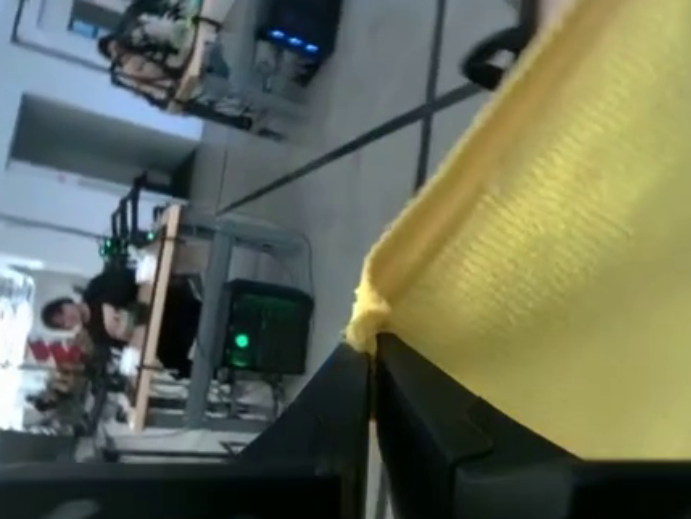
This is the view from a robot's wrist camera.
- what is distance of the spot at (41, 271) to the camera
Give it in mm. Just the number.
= 3530
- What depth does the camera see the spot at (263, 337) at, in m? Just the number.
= 2.709
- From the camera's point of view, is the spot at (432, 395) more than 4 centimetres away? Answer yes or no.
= Yes.
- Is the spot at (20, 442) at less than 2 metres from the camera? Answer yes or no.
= No.
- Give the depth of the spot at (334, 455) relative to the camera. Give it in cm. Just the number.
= 5.8
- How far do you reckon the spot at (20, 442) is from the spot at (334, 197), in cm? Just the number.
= 250.8
